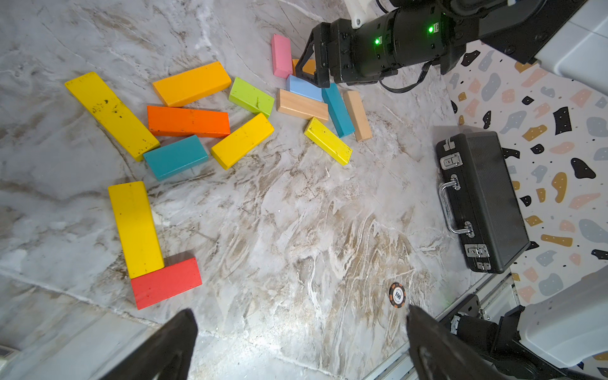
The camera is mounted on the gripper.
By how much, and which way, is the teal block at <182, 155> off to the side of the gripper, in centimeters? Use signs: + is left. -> 13.9
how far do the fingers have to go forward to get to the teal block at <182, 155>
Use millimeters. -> 185
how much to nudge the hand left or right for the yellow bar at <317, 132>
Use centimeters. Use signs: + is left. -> -2.9
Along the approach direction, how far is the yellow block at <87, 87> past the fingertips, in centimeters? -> 18.7
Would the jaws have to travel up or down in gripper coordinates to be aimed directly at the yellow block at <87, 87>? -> up
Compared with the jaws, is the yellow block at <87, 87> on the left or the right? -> left
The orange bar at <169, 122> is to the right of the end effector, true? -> nope
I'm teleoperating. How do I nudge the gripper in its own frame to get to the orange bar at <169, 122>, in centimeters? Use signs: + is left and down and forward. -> 15.5, -4.9, 20.3
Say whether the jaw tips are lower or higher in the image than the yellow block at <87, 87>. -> lower
